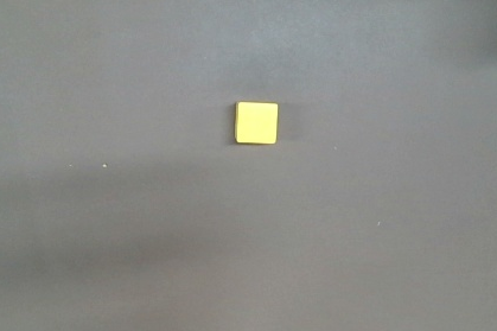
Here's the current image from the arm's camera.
the small yellow cube width	2.0 in
